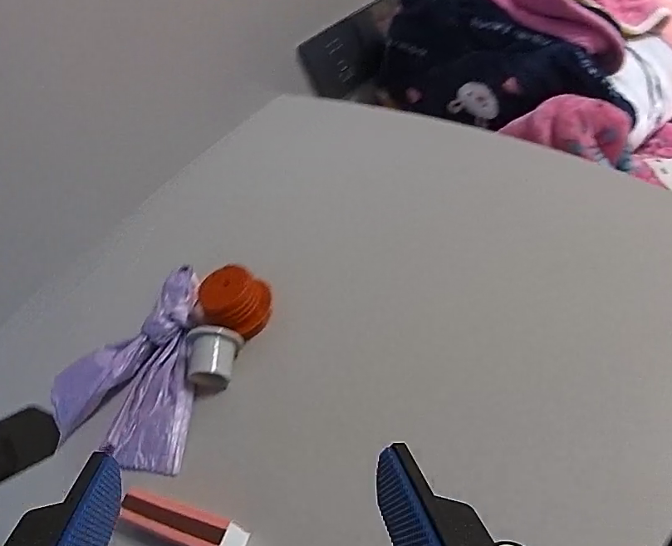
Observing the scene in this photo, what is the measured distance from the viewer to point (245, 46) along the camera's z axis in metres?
0.500

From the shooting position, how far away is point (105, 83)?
41.8 centimetres

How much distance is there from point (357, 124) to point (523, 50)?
0.639ft

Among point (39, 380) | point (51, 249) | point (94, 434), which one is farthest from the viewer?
point (51, 249)

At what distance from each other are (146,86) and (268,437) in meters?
0.362

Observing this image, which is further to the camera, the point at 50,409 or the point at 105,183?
the point at 105,183

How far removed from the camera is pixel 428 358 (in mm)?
254

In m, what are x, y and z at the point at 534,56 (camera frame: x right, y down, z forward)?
(0.202, -0.214, 0.447)

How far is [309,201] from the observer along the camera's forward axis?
0.385 metres

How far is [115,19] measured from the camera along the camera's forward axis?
40.0 centimetres

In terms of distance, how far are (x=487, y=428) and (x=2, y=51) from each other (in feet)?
1.490

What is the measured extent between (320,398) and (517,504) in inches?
4.50

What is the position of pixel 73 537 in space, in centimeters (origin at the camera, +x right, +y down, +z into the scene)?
(-4.7, 4.8, 7.5)

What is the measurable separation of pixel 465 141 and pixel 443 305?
0.160 m

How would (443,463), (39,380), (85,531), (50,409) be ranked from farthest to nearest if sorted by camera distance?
1. (39,380)
2. (50,409)
3. (443,463)
4. (85,531)

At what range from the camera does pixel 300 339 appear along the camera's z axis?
29.0 cm

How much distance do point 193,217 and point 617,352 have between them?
0.342 meters

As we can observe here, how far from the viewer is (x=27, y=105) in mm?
375

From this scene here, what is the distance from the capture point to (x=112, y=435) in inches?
10.52

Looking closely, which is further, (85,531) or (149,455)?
(149,455)

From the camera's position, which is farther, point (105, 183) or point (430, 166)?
point (105, 183)

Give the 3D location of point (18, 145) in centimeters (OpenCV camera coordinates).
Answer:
(-27.5, -12.2, 38.1)

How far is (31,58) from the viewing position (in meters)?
0.361
